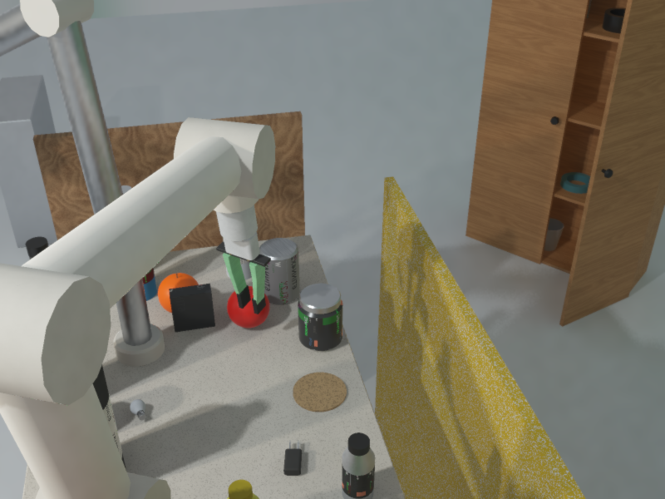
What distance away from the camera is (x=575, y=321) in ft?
8.27

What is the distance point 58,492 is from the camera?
2.428ft

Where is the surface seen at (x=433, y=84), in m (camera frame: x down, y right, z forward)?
(-0.920, 0.563, 4.250)

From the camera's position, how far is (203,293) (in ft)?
4.45

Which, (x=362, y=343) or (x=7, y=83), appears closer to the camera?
(x=362, y=343)

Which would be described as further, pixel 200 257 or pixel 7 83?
pixel 7 83

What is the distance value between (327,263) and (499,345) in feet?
2.34

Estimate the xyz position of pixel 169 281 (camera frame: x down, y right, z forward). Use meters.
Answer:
(0.059, -0.299, 1.400)

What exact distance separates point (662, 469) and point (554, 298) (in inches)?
29.49

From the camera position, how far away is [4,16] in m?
1.06

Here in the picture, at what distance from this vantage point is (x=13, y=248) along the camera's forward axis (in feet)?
9.48

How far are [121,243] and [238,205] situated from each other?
1.236 feet

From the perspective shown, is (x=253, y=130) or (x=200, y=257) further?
(x=200, y=257)

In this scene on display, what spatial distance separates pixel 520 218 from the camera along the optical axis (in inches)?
108.40

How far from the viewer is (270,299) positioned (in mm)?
1450

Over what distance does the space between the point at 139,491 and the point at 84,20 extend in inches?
24.77

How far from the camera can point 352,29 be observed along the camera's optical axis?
5.05 metres
